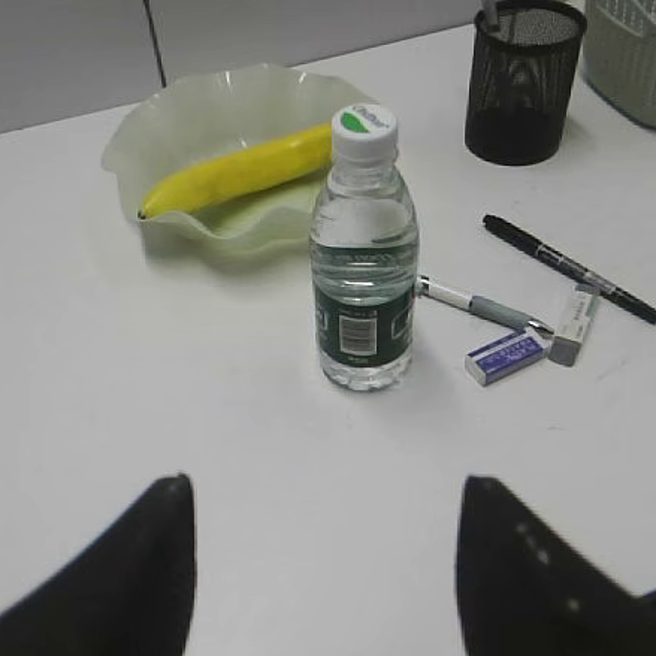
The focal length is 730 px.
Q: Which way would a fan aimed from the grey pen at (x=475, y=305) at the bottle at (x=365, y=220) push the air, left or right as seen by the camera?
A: left
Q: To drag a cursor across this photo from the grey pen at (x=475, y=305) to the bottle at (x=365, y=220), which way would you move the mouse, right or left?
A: left
